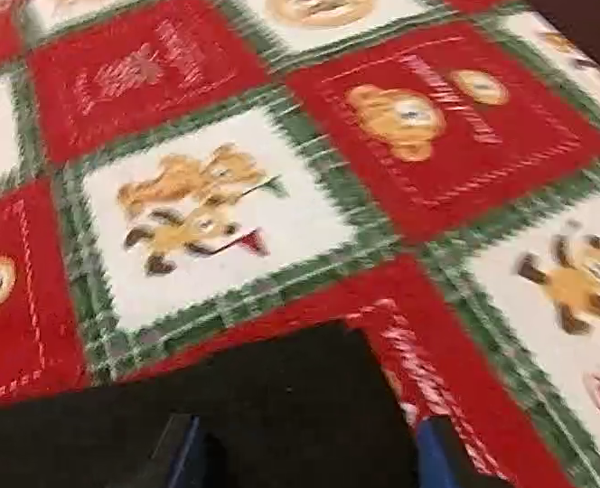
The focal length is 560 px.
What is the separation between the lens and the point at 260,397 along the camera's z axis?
0.128 m

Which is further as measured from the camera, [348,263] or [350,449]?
[348,263]

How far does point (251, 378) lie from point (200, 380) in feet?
0.042

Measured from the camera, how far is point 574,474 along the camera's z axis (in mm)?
109

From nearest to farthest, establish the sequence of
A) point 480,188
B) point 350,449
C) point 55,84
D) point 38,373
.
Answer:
1. point 350,449
2. point 38,373
3. point 480,188
4. point 55,84

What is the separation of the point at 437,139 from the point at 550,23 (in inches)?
4.09

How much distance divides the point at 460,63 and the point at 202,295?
13.8 cm

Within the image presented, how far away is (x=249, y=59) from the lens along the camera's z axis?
0.722 feet

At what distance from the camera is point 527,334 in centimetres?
13.3

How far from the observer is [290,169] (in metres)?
0.178

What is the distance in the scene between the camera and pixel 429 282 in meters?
0.146

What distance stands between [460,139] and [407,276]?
0.196 feet

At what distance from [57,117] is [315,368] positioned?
15.5 centimetres

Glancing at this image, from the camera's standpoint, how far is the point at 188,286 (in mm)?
153

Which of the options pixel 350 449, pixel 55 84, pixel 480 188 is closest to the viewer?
pixel 350 449

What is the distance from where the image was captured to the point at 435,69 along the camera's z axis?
205 millimetres

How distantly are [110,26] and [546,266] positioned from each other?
22.3 cm

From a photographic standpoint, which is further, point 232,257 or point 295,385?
point 232,257

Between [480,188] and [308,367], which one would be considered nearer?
[308,367]

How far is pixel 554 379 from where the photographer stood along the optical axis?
0.409ft

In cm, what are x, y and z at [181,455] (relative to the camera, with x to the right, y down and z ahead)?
(-2.3, 4.0, 9.8)

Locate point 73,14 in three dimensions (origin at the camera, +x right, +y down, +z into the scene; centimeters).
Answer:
(-11.9, -12.3, 26.0)

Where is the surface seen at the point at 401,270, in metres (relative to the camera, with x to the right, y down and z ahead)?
(0.028, 0.007, 0.150)
